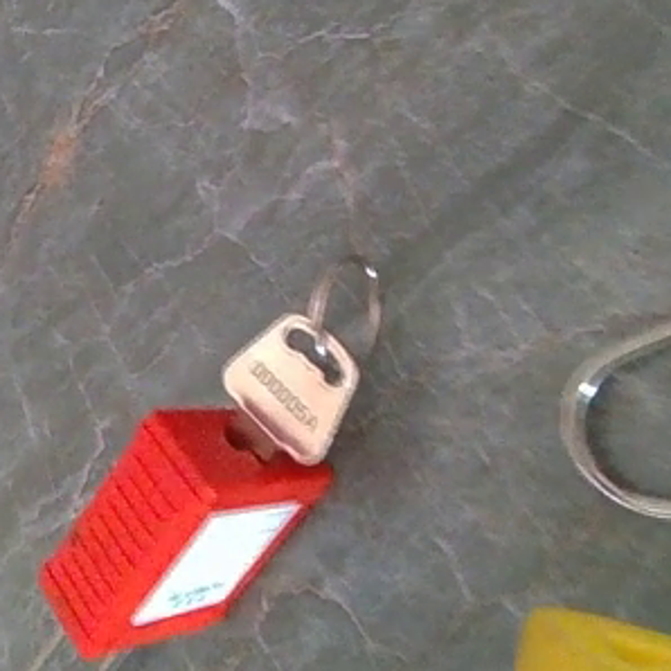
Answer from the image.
To reach the small red padlock, the silver key would have to move horizontally in the image, toward the left.
In image terms, the vertical direction the silver key must move to reach the small red padlock is down.
